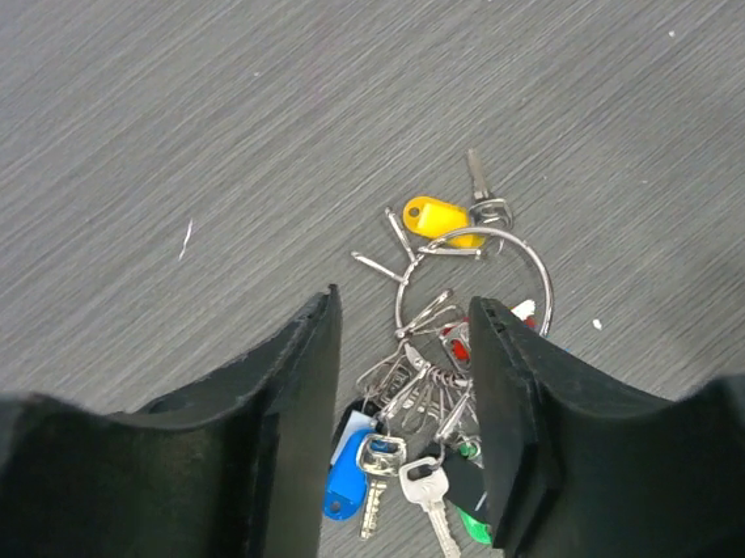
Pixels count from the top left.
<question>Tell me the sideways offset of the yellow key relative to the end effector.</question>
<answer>11 mm right</answer>
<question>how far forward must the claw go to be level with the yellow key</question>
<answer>roughly 111 mm</answer>
